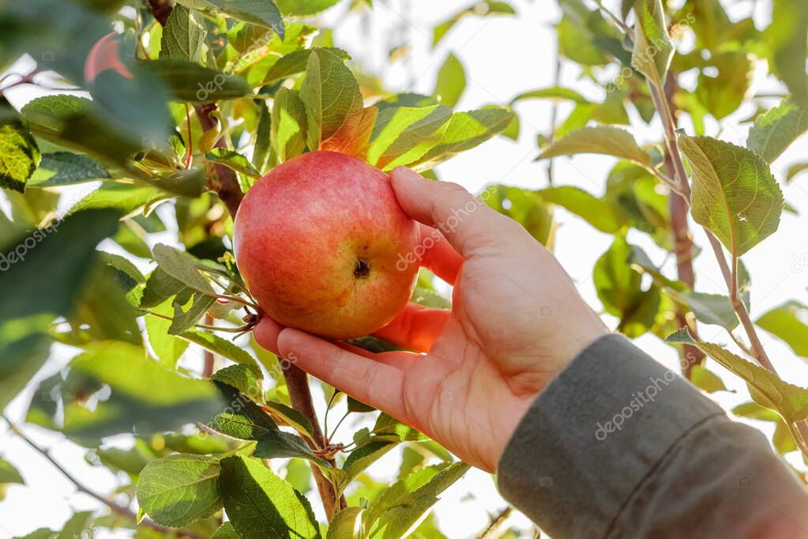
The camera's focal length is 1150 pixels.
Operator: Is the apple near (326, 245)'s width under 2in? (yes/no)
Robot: No
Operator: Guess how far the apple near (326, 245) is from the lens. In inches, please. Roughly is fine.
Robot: 18
